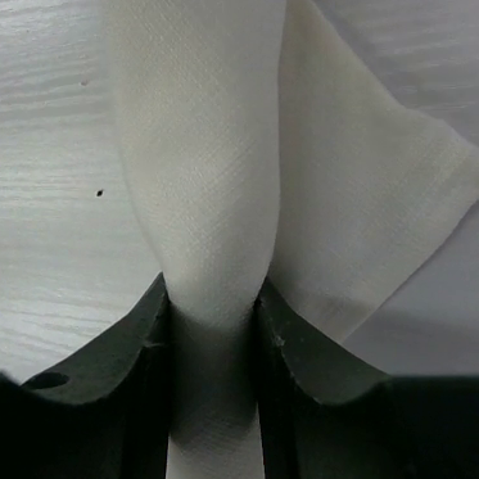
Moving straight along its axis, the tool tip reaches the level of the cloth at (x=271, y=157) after 0.010 m.
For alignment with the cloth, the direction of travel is right.
